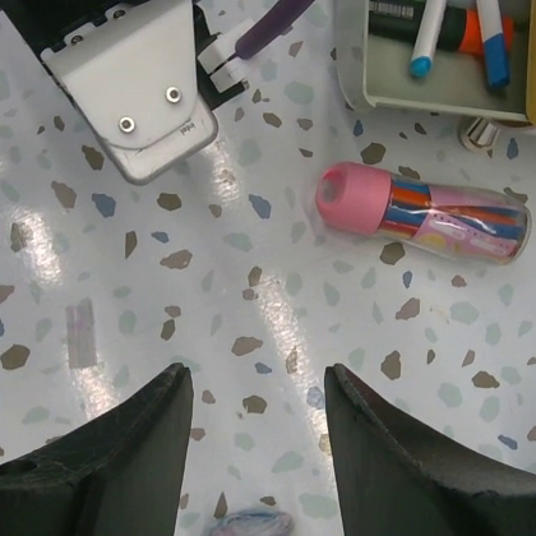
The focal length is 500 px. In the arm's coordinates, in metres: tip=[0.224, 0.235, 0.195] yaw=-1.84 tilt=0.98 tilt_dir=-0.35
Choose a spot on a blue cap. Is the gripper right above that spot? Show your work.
Blue cap: at (497, 60)
Spot straight below the gripper: (227, 367)
Error right in the image ≈ 0.161 m
Error up in the image ≈ 0.190 m
Image right, in the arm's axes = (cos(yaw), sin(yaw)) = (cos(-1.84), sin(-1.84)) = (-0.266, -0.964)
Image up, in the arm's axes = (-sin(yaw), cos(yaw)) = (0.964, -0.266)
Move = error right * image right + error up * image up = 0.161 * (-0.266, -0.964) + 0.190 * (0.964, -0.266) = (0.140, -0.206) m
Goal = tip + move = (0.224, 0.235) + (0.140, -0.206) = (0.364, 0.029) m
Length of the move = sqrt(0.140^2 + (-0.206)^2) = 0.249 m
Lined up (within 0.02 m)? 0.249 >= 0.02, so no
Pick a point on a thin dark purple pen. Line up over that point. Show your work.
Thin dark purple pen: at (260, 35)
Spot straight below the gripper: (227, 367)
Error right in the image ≈ 0.000 m
Error up in the image ≈ 0.105 m
Image right, in the arm's axes = (cos(yaw), sin(yaw)) = (cos(-1.84), sin(-1.84)) = (-0.266, -0.964)
Image up, in the arm's axes = (-sin(yaw), cos(yaw)) = (0.964, -0.266)
Move = error right * image right + error up * image up = 0.000 * (-0.266, -0.964) + 0.105 * (0.964, -0.266) = (0.101, -0.028) m
Goal = tip + move = (0.224, 0.235) + (0.101, -0.028) = (0.325, 0.207) m
Length of the move = sqrt(0.101^2 + (-0.028)^2) = 0.105 m
Lined up before the move (within 0.02 m)? 0.105 >= 0.02, so no
